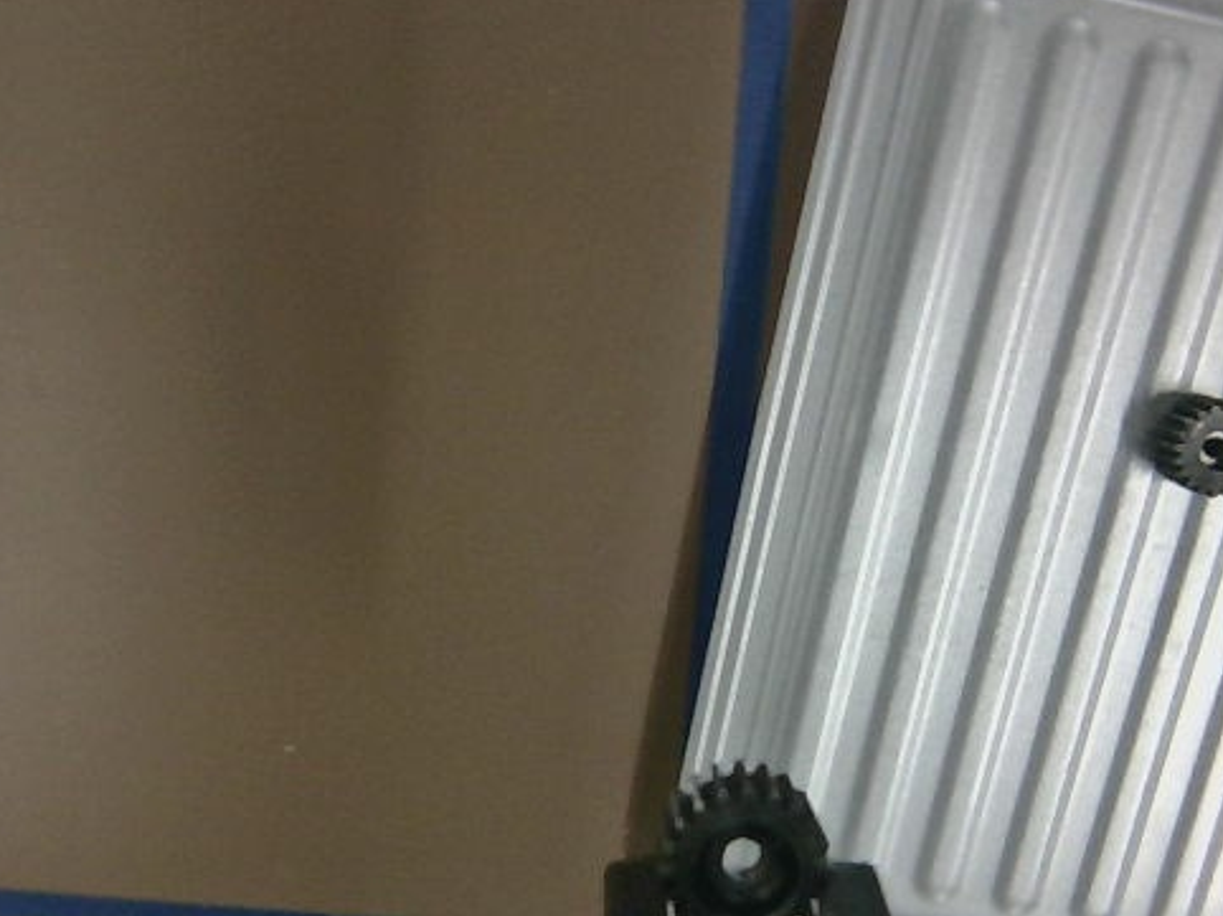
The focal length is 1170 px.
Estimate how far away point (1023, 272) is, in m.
0.258
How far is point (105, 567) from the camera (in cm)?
27.2
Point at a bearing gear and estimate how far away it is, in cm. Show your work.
Location: (742, 853)
Endpoints: (663, 856), (825, 856)
Apparent size = 825 - 663 = 162 px
True size: about 2.2 cm
Distance = focal length * true size / apparent size = 1170 * 2.2 / 162 = 15.9 cm
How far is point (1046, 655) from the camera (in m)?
0.277
